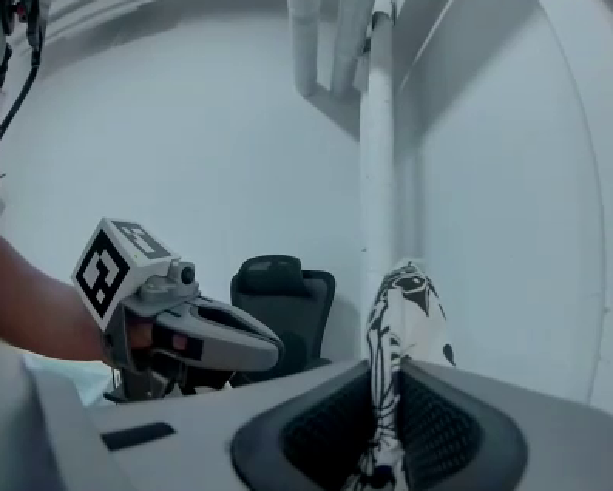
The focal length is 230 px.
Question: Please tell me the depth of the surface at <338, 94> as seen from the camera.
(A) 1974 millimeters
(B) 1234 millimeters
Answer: B

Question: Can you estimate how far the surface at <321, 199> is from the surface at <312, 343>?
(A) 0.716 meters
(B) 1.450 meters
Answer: A

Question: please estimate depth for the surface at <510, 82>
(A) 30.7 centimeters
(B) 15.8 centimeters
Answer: A

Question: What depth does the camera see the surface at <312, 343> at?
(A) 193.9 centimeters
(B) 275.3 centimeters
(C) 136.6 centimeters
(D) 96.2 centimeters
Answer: D

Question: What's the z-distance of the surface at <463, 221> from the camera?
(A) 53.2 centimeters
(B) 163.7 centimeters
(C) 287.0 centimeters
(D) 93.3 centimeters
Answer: A

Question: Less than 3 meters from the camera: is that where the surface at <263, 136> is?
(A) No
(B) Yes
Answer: B

